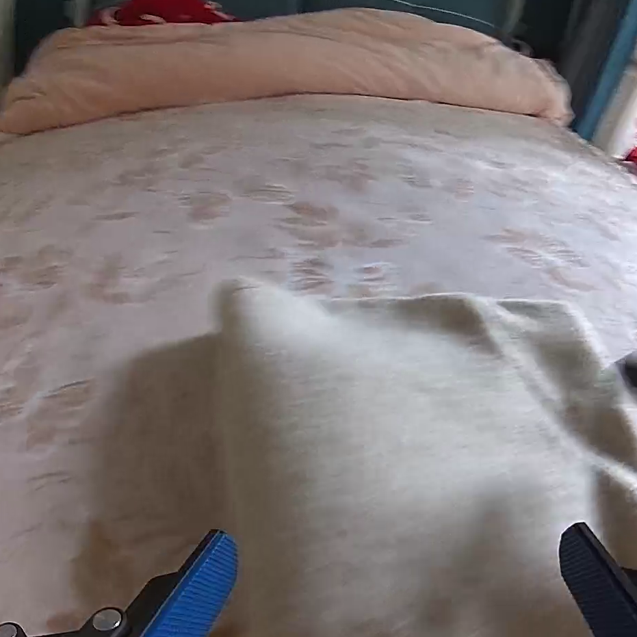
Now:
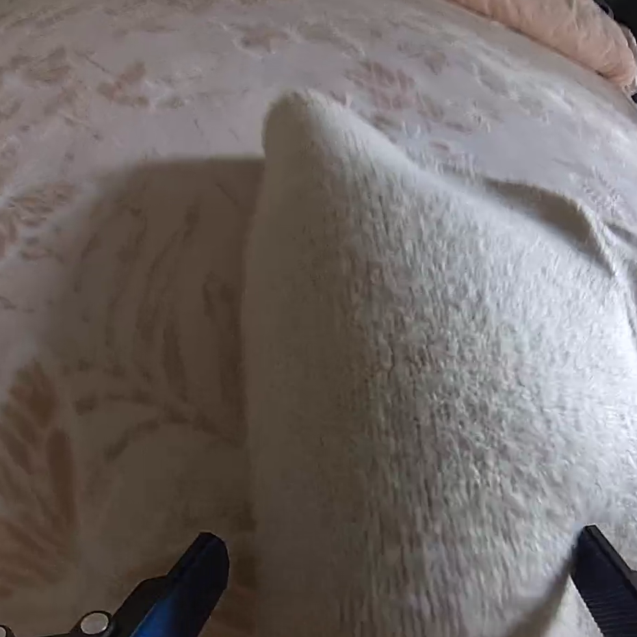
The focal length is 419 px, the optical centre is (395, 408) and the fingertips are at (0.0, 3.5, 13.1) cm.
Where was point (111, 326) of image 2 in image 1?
[142, 485]
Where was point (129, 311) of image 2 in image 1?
[153, 472]
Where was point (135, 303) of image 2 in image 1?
[155, 465]
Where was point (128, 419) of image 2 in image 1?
[165, 546]
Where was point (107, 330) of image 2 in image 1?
[140, 488]
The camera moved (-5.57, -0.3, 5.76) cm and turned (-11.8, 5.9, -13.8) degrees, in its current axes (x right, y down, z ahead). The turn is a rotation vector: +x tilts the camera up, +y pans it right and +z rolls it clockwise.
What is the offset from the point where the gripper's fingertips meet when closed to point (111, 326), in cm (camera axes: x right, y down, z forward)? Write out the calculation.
Same point in image 1: (142, 485)
Lens distortion: too large to triangulate
Estimated depth ≈ 13.8 cm
Right of the camera ≈ -11.5 cm
Down from the camera ≈ -3.3 cm
From the fingertips = (right, down, depth) - fingertips = (-11.5, -3.3, 13.8) - (0.0, 3.5, 13.1) = (-11.5, -6.8, 0.7) cm
Is that point where the fingertips would close? no
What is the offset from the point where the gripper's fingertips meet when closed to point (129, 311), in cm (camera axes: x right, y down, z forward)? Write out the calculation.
Same point in image 1: (153, 472)
Lens distortion: too large to triangulate
Estimated depth ≈ 14.4 cm
Right of the camera ≈ -11.0 cm
Down from the camera ≈ -4.0 cm
From the fingertips = (right, down, depth) - fingertips = (-11.0, -4.0, 14.4) - (0.0, 3.5, 13.1) = (-11.0, -7.5, 1.3) cm
Is that point where the fingertips would close? no
